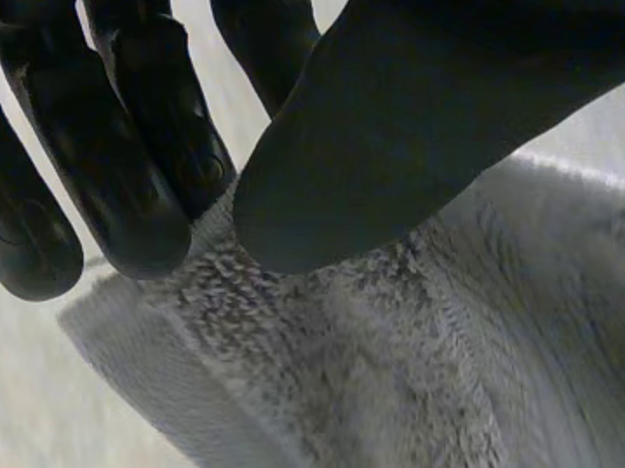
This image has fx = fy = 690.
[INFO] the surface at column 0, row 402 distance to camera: 63.8 cm
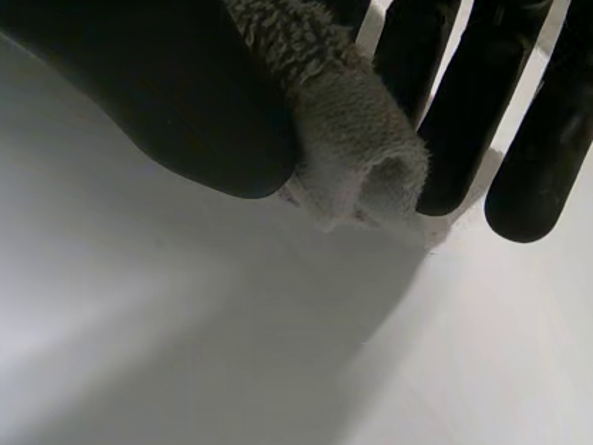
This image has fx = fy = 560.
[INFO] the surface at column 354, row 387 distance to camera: 23.6 cm
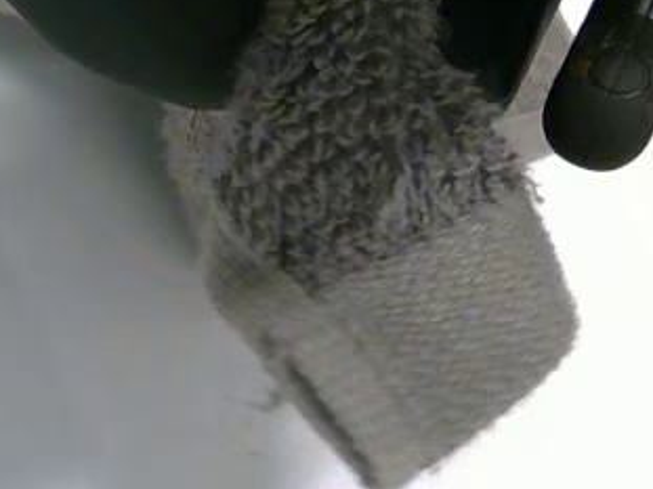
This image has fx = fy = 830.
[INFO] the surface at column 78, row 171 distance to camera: 17.5 cm
